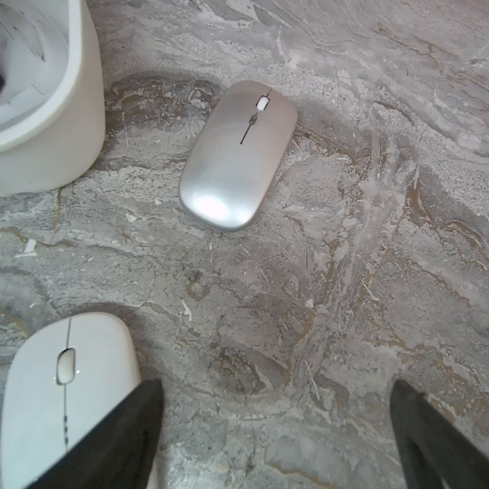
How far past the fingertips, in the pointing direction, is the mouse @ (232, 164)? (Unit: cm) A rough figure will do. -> ~12 centimetres.
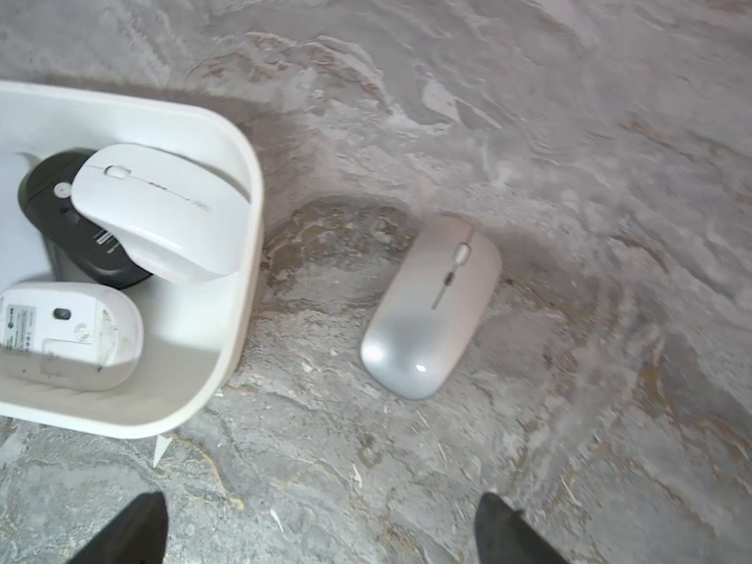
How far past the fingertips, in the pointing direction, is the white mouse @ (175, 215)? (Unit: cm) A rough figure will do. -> ~15 centimetres.
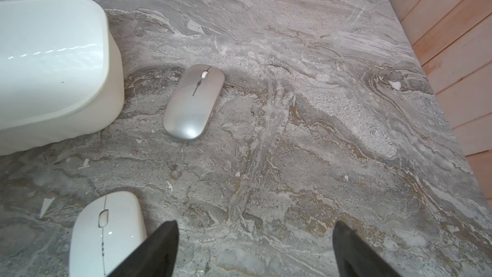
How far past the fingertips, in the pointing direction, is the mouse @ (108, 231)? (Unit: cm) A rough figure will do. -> ~5 centimetres.
